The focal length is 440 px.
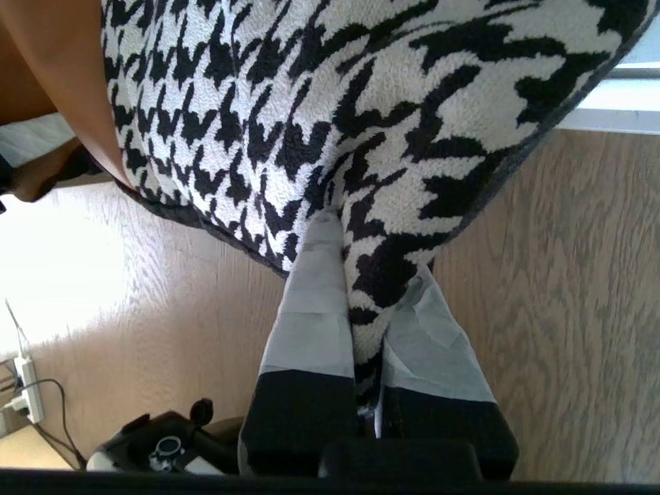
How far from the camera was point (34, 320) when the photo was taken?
1.137 meters

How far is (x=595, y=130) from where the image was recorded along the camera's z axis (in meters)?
0.353

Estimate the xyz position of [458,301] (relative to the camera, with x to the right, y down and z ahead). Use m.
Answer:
(0.127, 0.054, 0.449)

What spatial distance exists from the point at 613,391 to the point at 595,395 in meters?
0.015

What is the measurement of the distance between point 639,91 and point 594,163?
2.26 inches

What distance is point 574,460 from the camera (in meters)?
0.423

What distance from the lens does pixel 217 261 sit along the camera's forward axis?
64.6 centimetres

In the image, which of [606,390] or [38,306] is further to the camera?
[38,306]

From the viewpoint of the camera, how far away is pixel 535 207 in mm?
388

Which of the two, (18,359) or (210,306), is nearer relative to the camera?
(210,306)

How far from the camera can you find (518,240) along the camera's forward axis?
401 mm

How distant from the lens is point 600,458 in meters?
0.408

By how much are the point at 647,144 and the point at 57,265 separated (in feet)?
3.545

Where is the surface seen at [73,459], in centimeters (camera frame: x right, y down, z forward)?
(-69.0, 57.0, 114.7)

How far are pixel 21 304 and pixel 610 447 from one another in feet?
4.447

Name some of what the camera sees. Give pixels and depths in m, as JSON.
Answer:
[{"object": "power strip", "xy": [29, 392], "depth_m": 1.209}]

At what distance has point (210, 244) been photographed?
651 mm

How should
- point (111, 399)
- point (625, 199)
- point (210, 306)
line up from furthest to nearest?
1. point (111, 399)
2. point (210, 306)
3. point (625, 199)
